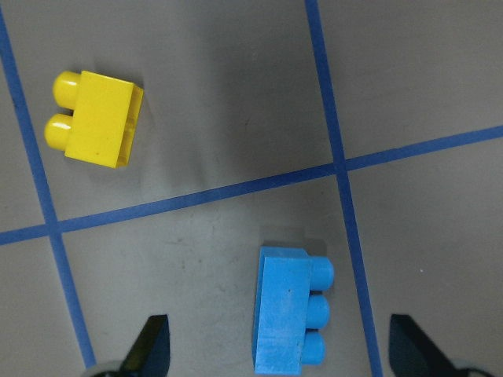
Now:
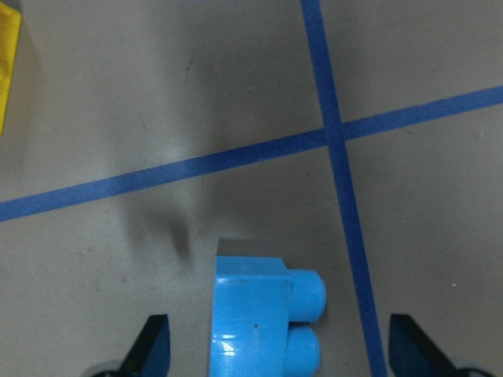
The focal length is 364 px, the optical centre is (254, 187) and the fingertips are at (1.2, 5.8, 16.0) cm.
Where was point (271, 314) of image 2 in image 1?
[299, 283]
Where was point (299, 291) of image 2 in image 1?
[317, 269]
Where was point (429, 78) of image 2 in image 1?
[403, 131]
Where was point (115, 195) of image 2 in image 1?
[197, 205]
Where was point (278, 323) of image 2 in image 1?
[303, 289]
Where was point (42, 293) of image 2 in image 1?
[147, 269]
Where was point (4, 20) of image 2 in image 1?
[133, 94]
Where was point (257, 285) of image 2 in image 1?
[290, 264]
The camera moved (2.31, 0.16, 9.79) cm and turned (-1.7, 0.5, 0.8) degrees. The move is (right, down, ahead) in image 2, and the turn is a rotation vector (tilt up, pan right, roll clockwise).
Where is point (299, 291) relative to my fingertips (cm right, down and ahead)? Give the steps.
Match in image 1: (317, 269)
Lens distortion: small
Corrected for the turn = (317, 269) rotated by (1.7, -0.5, -0.8) degrees = (314, 257)
Parallax in y = 257 - 291 = -34 px
Pixels from centre = 257 - 187 = 70 px
Depth = (focal length * move down - pixels from centre * move ahead) / parallax = (364 * 0.16 - 70 * 9.79) / (-34) = (58.24 - 685.3) / (-34) = -627.06 / (-34) = 18.4 cm
Right of the camera = (x - centre x) * depth / focal length = (299 - 254) * 18.4 / 364 = 2.3 cm
Down from the camera = (y - centre y) * depth / focal length = (291 - 187) * 18.4 / 364 = 5.3 cm
From the fingertips = (right, down, depth) - fingertips = (2.3, 5.3, 18.4) - (1.2, 5.8, 16.0) = (1.1, -0.5, 2.4) cm
Is that point where the fingertips would close? no
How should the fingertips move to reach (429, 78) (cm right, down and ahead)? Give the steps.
Match in image 1: (403, 131)
Lens distortion: small
Corrected for the turn = (403, 131) rotated by (1.7, -0.5, -0.8) degrees = (399, 118)
Parallax in y = 118 - 78 = 40 px
Pixels from centre = 118 - 187 = -69 px
Depth = (focal length * move down - pixels from centre * move ahead) / parallax = (364 * 0.16 - (-69) * 9.79) / 40 = (58.24 - (-675.51)) / 40 = 733.75 / 40 = 18.3 cm
Right of the camera = (x - centre x) * depth / focal length = (429 - 254) * 18.3 / 364 = 8.8 cm
Down from the camera = (y - centre y) * depth / focal length = (78 - 187) * 18.3 / 364 = -5.5 cm
From the fingertips = (right, down, depth) - fingertips = (8.8, -5.5, 18.3) - (1.2, 5.8, 16.0) = (7.6, -11.3, 2.3) cm
Is that point where the fingertips would close? no
